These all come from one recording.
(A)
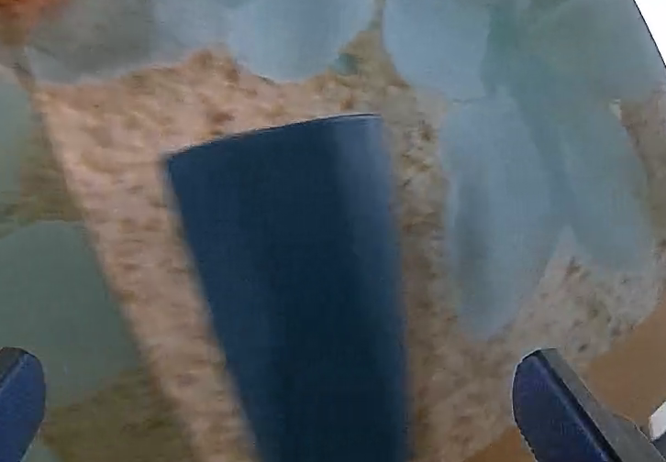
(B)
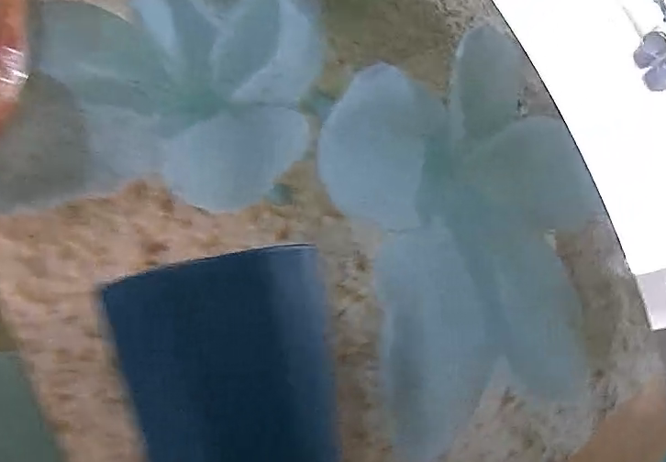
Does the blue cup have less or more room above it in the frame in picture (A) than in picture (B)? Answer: Less.
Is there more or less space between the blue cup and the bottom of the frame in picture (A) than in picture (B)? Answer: More.
